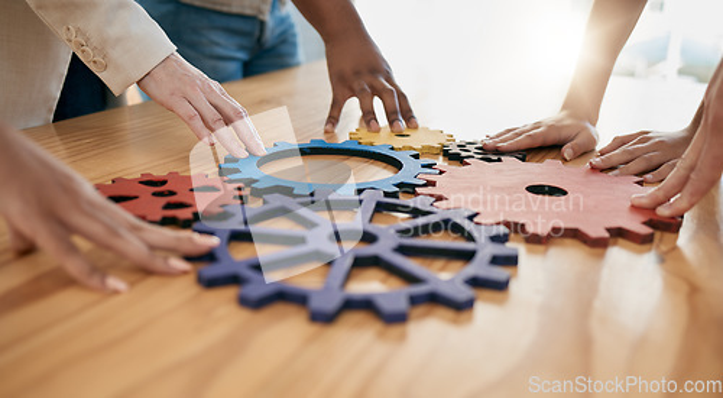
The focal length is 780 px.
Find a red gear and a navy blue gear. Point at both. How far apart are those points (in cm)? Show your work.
Red gear: at (547, 201), depth ≈ 88.4 cm
Navy blue gear: at (373, 253), depth ≈ 75.0 cm
Offset in the image plane ≈ 20.4 cm
Depth offset = 88.4 - 75.0 = 13.4 cm
Total distance = sqrt(offset in the image plane^2 + depth offset^2) = sqrt(20.4^2 + 13.4^2) = 24.4 cm
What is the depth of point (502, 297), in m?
0.720
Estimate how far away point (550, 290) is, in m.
0.736
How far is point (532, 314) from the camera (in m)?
0.700
